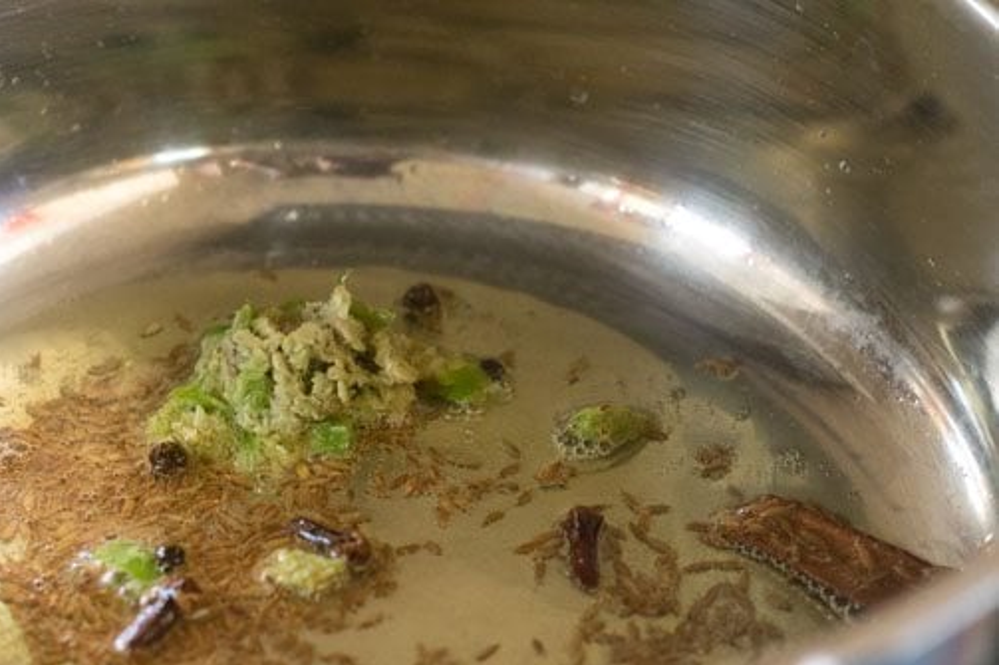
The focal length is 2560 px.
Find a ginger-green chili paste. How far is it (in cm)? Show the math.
Location: (310, 382)
Endpoints: (151, 417), (473, 358)
Size in the image = sqrt((473 - 151)^2 + (417 - 358)^2) = 327 px
Physical size: about 5.8 cm
Distance = focal length * physical size / size in the image = 2560 * 5.8 / 327 = 45.4 cm
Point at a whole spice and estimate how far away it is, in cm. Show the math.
Location: (819, 552)
Endpoints: (713, 517), (918, 584)
Size in the image = sqrt((918 - 713)^2 + (584 - 517)^2) = 216 px
Physical size: about 3.6 cm
Distance = focal length * physical size / size in the image = 2560 * 3.6 / 216 = 42.7 cm
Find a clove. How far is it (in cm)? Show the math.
Location: (153, 614)
Endpoints: (120, 652), (187, 580)
Size in the image = sqrt((187 - 120)^2 + (652 - 580)^2) = 98 px
Physical size: about 1.6 cm
Distance = focal length * physical size / size in the image = 2560 * 1.6 / 98 = 41.8 cm
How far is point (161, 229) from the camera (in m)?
0.508
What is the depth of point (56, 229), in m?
0.508
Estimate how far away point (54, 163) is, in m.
0.515
